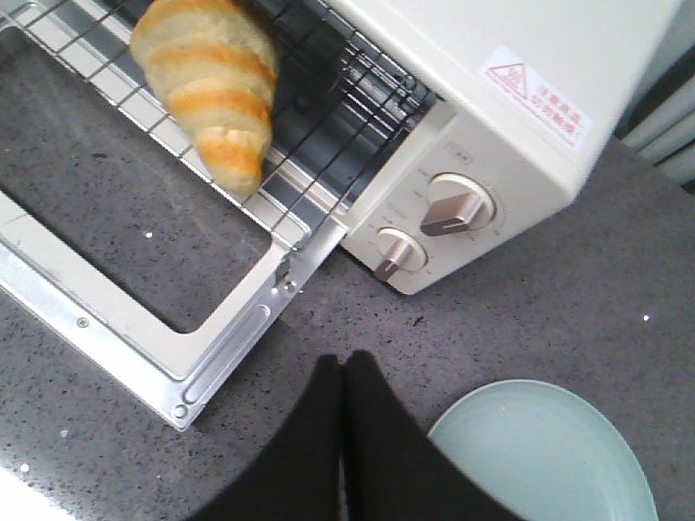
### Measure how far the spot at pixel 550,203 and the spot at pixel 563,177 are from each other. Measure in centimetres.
Somewhere around 1.4 cm.

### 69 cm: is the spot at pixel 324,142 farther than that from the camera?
no

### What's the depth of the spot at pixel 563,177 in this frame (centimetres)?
The depth is 22.6 cm.

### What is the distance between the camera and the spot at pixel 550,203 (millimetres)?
The camera is 236 mm from the spot at pixel 550,203.

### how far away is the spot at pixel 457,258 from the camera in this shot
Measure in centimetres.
It's roughly 30.7 cm from the lens.

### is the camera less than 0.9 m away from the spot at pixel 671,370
yes

